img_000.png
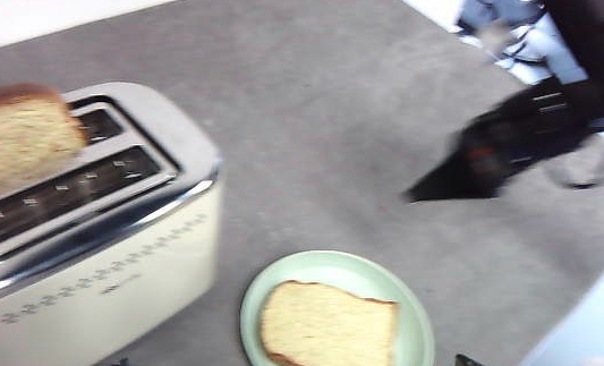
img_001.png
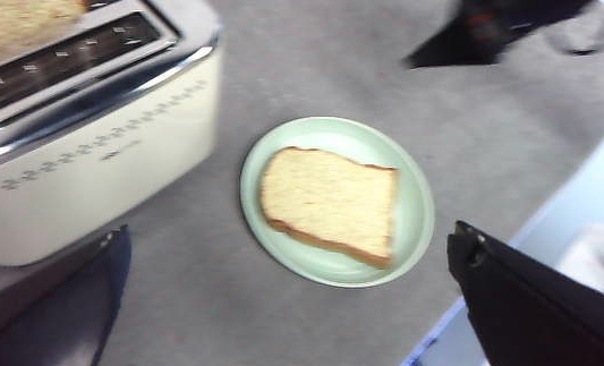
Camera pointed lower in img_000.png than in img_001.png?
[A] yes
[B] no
B

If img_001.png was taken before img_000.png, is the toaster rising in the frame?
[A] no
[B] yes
A

